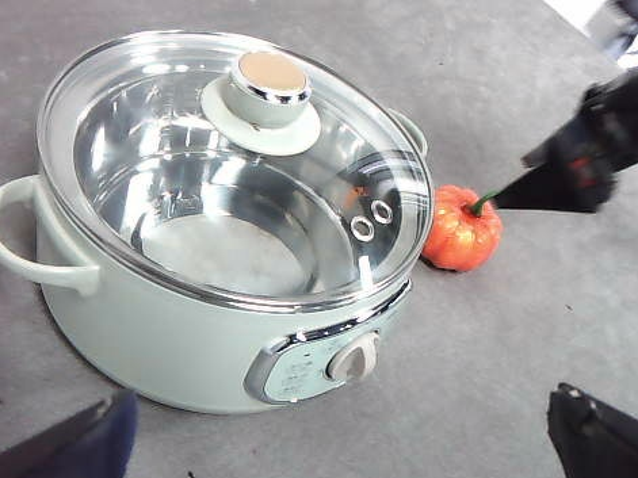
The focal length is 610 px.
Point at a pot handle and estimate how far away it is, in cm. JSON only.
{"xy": [25, 190], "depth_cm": 33.6}
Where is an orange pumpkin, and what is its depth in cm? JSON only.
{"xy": [463, 237], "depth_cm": 54.6}
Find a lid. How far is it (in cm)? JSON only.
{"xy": [214, 159], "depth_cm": 46.1}
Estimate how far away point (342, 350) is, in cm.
36.0
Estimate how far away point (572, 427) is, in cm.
12.2
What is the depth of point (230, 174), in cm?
47.6
